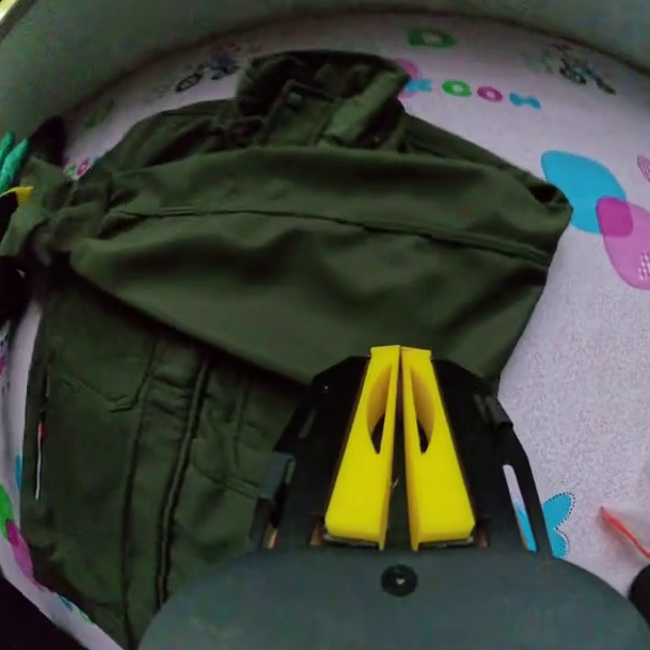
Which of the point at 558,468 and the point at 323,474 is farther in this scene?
the point at 558,468

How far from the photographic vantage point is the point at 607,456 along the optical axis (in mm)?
151

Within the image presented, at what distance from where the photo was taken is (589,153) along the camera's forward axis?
21.6cm

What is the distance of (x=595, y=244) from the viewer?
0.194 meters

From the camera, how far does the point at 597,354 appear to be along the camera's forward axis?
17.3 centimetres

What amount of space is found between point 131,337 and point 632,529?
0.477 m

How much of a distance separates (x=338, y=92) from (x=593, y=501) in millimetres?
437

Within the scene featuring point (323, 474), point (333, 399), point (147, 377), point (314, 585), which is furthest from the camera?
point (147, 377)

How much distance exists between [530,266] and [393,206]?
105 mm

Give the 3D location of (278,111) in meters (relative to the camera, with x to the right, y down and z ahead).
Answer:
(-0.055, -0.198, 0.245)

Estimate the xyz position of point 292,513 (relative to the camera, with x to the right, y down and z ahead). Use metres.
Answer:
(-0.009, 0.041, 0.059)

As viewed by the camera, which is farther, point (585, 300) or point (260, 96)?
point (260, 96)

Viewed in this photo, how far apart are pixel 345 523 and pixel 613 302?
284 millimetres

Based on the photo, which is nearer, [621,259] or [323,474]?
[323,474]

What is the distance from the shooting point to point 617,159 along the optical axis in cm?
20.8

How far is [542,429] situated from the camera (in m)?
0.171

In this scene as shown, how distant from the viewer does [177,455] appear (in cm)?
20.8

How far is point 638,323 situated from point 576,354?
3.47 inches

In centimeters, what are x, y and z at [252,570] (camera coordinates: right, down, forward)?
(-1.6, 4.4, 4.4)

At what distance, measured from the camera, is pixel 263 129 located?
0.246m

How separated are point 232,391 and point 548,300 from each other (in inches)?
10.05

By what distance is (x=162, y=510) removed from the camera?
0.195 m

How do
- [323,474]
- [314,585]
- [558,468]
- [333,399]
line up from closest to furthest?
1. [314,585]
2. [323,474]
3. [333,399]
4. [558,468]
